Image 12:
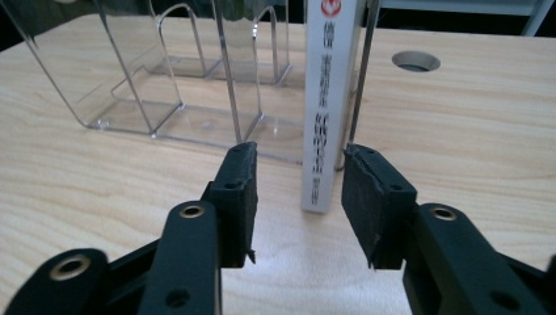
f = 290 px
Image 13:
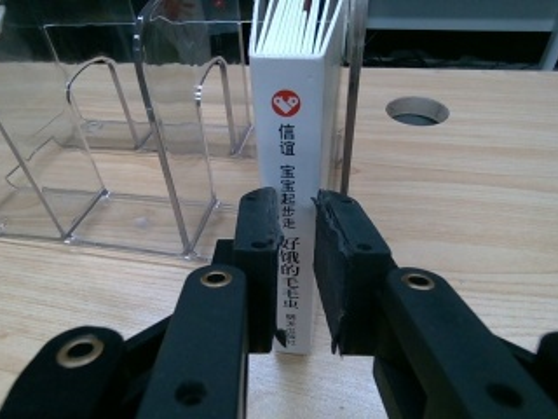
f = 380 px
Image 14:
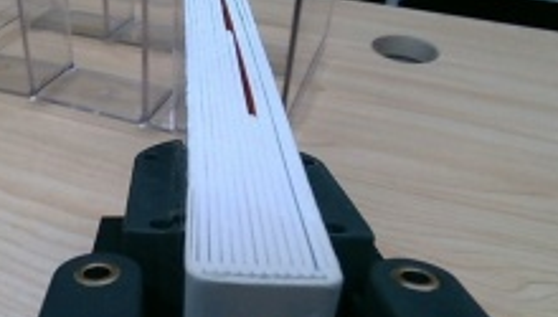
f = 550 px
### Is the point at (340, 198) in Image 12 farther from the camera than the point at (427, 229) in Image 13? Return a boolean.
False

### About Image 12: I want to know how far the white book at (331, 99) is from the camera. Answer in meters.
0.125 m

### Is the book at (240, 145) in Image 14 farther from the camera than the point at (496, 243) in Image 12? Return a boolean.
False

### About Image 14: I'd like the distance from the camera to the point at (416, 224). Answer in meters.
0.286 m

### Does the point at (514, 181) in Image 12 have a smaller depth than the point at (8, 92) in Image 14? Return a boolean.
True

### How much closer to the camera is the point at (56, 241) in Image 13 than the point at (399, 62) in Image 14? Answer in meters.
0.202 m

